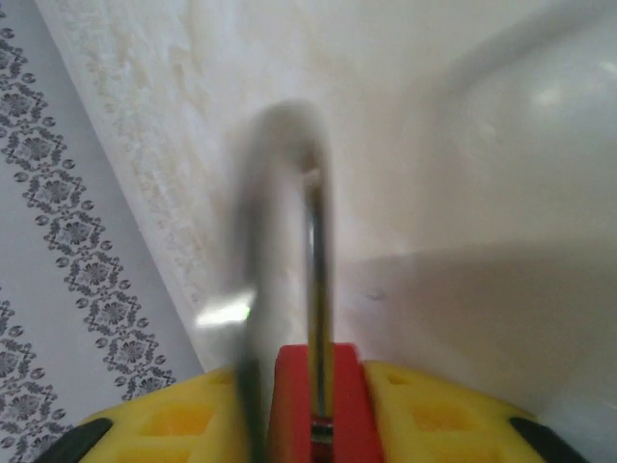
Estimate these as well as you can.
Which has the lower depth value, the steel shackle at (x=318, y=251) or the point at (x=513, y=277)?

The point at (x=513, y=277) is in front.

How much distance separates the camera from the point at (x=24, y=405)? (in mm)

Looks like 466 millimetres.

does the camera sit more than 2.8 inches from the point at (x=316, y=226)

Yes

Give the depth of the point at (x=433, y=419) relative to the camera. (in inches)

3 inches.

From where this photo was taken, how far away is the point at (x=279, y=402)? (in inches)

Roughly 3 inches from the viewpoint.

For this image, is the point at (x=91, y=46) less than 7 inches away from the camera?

No

